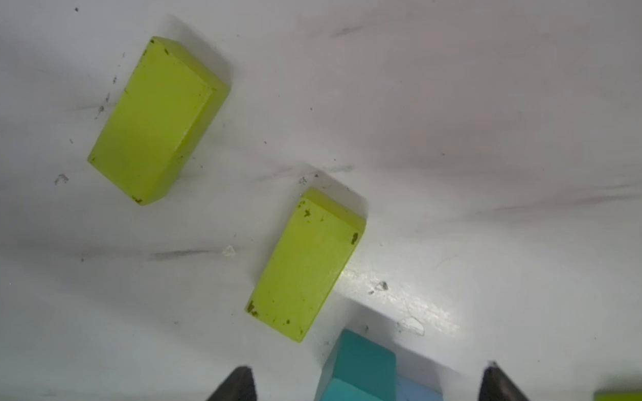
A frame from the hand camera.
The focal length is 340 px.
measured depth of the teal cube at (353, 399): 145 mm
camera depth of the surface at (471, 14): 123 mm
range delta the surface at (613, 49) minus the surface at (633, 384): -31 mm
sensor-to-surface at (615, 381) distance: 147 mm
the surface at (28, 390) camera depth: 231 mm
